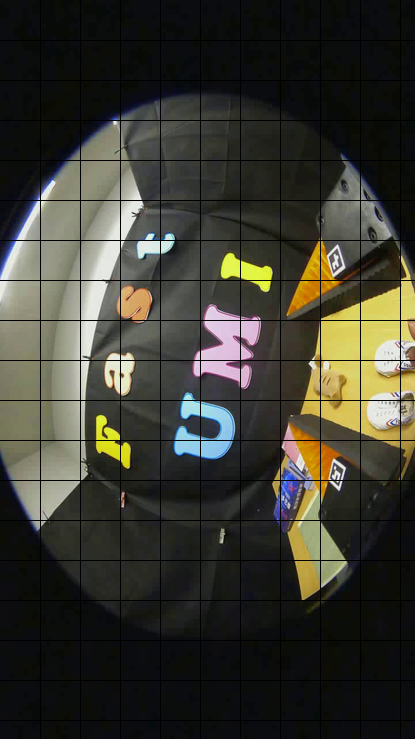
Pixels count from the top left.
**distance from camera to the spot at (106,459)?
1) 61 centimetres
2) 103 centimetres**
2

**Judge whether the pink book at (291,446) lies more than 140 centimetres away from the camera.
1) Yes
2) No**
2

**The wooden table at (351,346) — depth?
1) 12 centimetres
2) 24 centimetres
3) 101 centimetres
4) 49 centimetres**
4

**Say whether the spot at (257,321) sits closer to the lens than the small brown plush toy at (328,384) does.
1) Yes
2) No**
2

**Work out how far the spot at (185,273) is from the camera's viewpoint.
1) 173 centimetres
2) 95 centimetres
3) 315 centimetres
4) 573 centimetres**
2

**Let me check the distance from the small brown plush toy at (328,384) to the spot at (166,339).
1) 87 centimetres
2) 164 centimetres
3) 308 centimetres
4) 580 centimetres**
1

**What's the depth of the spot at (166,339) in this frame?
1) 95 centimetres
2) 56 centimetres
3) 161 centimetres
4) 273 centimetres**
1

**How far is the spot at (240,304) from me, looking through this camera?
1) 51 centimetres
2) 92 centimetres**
2

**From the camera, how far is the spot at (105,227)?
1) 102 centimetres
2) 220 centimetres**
1

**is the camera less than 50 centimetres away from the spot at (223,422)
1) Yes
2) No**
2

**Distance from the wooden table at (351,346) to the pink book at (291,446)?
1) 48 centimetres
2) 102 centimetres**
1

